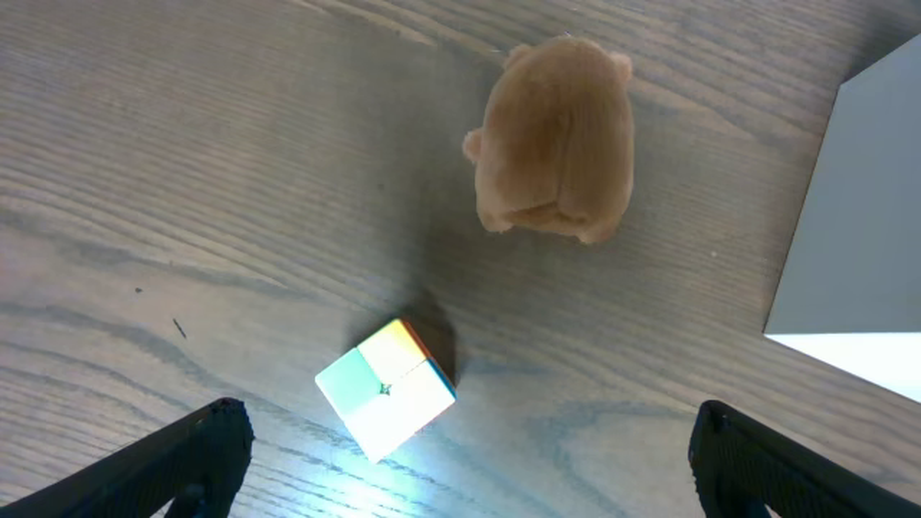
In tool coordinates, the vertical delta from the gripper's pointing axis to the plush is two centimetres up.
Measured from the fingertips, the small multicoloured cube is fourteen centimetres away.
For alignment with the plush, the direction of travel is right.
